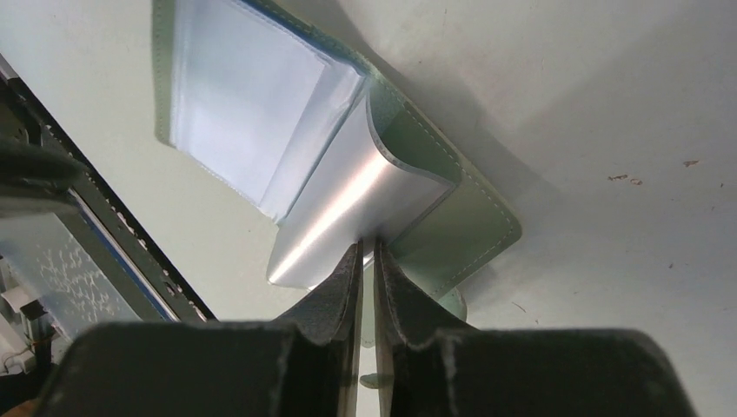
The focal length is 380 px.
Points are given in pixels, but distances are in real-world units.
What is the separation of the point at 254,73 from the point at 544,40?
0.102 m

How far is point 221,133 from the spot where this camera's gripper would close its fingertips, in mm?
87

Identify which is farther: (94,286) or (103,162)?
(94,286)

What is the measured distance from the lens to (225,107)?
0.524ft

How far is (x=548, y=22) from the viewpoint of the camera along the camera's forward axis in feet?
0.333

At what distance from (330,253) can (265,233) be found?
76 mm

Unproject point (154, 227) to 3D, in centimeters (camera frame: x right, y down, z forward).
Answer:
(-16.7, 1.4, 28.6)

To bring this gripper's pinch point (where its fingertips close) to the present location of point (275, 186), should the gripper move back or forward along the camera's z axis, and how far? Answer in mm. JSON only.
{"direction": "forward", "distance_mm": 25}

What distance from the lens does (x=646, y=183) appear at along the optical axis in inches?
4.15

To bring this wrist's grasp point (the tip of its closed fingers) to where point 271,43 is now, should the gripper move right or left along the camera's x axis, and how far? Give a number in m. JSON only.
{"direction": "left", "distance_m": 0.034}

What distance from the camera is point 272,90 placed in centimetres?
14.5

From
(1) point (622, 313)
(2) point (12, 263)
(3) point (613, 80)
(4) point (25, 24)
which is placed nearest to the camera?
(3) point (613, 80)

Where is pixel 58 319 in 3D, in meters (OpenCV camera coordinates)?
(-0.515, 0.182, 0.609)

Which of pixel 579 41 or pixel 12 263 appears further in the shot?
pixel 12 263

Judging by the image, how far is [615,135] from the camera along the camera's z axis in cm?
10.5

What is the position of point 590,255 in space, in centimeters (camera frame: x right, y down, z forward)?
(7.2, 1.5, 12.2)

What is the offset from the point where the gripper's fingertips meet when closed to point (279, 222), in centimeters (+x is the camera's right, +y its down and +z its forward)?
(-4.4, -1.0, 3.7)

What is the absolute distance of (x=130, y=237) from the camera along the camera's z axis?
1.033 ft

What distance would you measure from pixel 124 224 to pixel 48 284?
0.370 m

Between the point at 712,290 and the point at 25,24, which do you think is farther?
the point at 25,24

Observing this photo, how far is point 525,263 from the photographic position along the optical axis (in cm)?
13.6

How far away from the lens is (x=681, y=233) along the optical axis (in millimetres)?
106

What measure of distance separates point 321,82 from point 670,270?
0.128 meters

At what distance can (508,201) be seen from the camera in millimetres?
129

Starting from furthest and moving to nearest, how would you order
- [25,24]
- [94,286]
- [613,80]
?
[94,286] > [25,24] > [613,80]

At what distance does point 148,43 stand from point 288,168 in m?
0.112

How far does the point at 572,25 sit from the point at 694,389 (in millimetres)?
123
